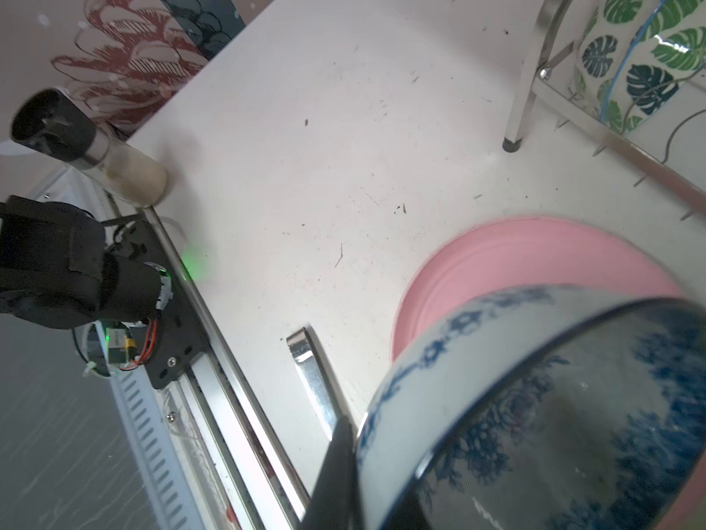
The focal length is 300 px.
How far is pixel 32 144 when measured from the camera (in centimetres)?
29.5

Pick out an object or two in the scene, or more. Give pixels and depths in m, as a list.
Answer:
- desk (308,137): 0.366 m
- pink plate (538,247): 0.229 m
- black-lidded jar (125,169): 0.364 m

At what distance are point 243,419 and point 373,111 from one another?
1.127ft

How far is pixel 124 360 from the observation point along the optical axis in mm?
340

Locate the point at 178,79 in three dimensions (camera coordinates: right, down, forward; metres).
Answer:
(-0.292, -0.292, 0.508)

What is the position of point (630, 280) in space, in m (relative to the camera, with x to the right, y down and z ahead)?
(0.194, 0.010, 0.200)

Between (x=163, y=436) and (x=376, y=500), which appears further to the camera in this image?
(x=163, y=436)

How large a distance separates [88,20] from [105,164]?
0.219 meters

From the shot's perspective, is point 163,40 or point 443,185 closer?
point 443,185

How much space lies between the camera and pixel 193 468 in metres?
0.296

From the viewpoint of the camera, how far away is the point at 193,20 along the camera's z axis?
1.536ft

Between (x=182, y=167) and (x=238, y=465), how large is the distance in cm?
35.0

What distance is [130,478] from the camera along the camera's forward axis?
31.2 cm

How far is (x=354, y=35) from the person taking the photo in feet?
1.278

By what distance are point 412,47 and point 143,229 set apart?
1.304ft

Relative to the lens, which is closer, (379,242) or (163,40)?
(379,242)

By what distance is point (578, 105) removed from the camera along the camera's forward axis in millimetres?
206

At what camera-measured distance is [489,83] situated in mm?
315
